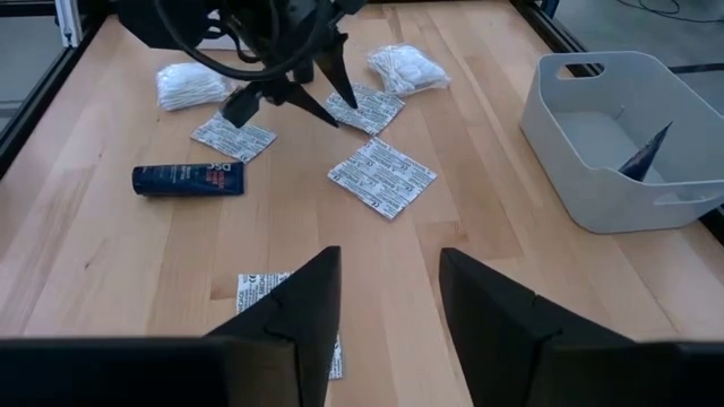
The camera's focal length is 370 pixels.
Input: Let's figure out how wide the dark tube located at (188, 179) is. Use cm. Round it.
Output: My estimate is 3 cm.
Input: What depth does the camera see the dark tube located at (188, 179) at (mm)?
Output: Roughly 365 mm from the viewpoint.
